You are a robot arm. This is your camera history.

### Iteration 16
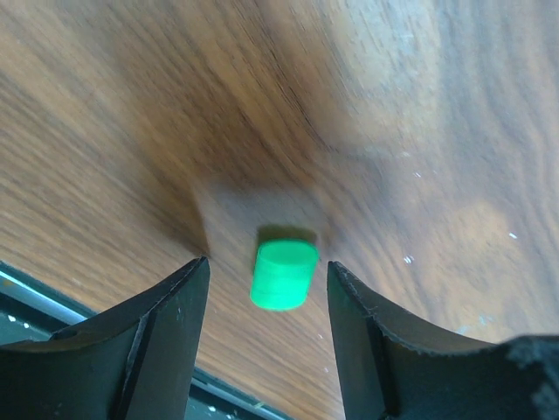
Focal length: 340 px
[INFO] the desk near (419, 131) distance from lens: 0.11 m

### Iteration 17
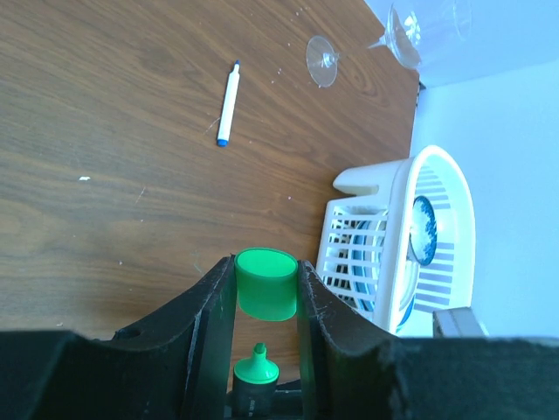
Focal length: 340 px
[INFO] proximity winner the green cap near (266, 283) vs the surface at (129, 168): The green cap near (266, 283)
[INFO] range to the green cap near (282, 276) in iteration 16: 0.14 m
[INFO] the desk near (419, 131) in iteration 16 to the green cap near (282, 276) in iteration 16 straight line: 0.07 m
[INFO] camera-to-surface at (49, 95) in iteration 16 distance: 0.10 m
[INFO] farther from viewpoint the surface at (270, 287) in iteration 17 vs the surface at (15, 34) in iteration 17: The surface at (15, 34) in iteration 17
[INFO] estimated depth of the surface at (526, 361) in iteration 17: 0.03 m
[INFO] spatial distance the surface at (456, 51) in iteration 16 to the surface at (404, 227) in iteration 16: 0.07 m
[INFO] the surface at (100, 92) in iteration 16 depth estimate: 0.10 m
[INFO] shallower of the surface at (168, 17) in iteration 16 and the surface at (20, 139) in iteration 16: The surface at (168, 17) in iteration 16
